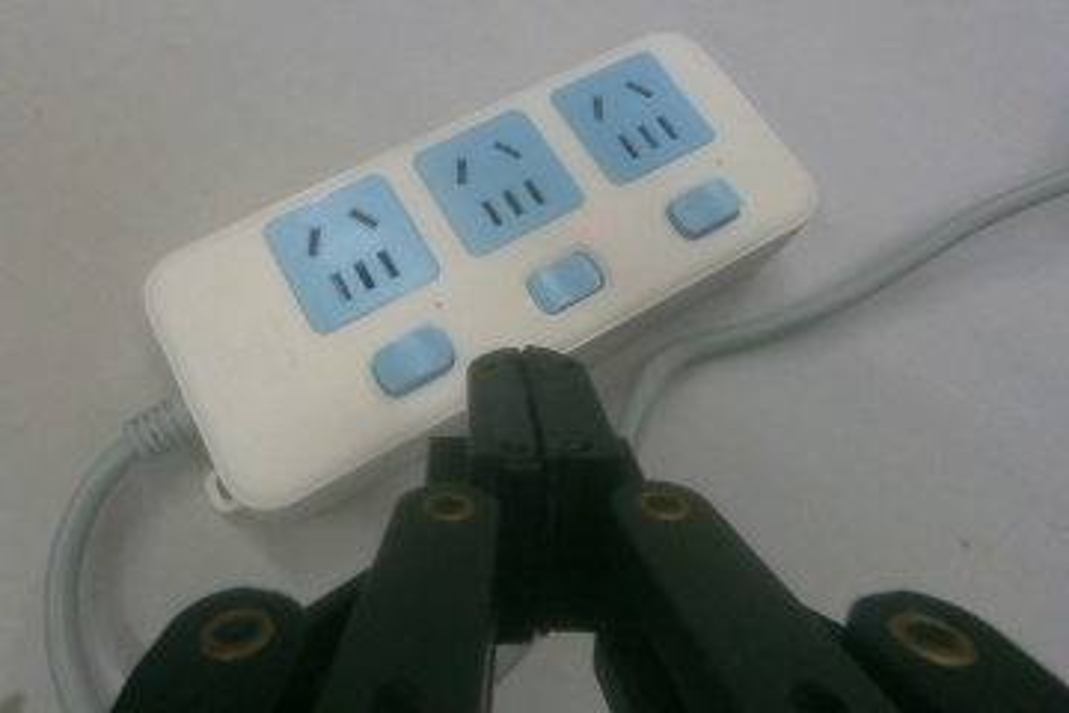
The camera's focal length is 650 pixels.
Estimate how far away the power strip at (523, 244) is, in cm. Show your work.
Real size: about 16.5 cm
Edges: (187, 401), (768, 130)
Size in the image = sqrt((768 - 187)^2 + (401 - 130)^2) = 641 px
Depth = focal length * real size / size in the image = 650 * 16.5 / 641 = 16.7 cm
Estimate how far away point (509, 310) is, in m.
0.156
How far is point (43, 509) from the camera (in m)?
0.167
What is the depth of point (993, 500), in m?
0.173
